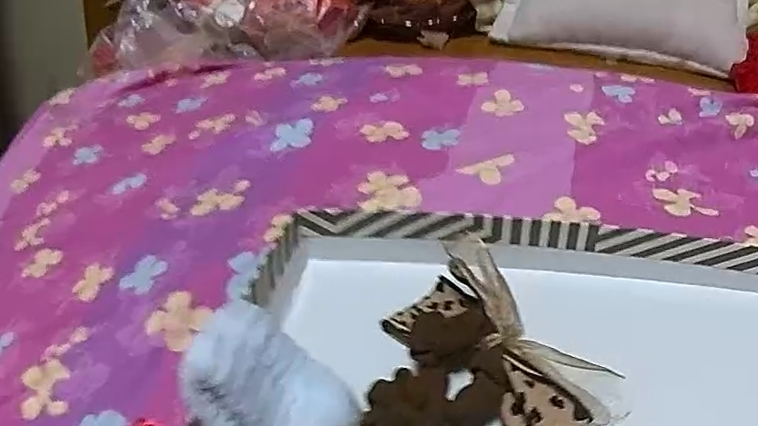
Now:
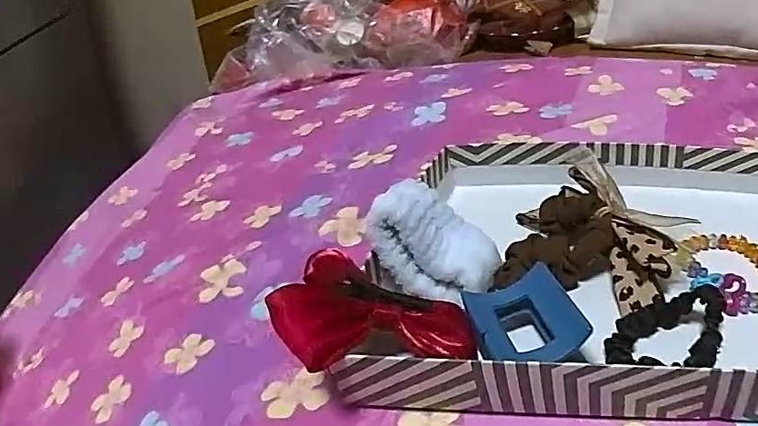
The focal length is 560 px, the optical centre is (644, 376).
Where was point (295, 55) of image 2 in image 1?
[165, 41]
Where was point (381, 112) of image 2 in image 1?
[241, 126]
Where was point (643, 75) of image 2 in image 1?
[549, 92]
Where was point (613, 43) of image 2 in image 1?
[517, 38]
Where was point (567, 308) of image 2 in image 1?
out of view
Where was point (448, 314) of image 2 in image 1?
out of view
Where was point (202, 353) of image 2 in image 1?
out of view
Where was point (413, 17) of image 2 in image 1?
out of view
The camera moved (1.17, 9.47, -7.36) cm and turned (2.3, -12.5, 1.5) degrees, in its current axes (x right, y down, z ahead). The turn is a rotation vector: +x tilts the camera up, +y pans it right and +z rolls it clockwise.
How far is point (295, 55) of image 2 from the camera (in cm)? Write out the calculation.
In image 1: (165, 41)
Lens distortion: too large to triangulate
Estimated depth ≈ 62.8 cm
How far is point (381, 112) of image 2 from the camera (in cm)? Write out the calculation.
In image 1: (241, 126)
Lens distortion: too large to triangulate
Estimated depth ≈ 54.1 cm
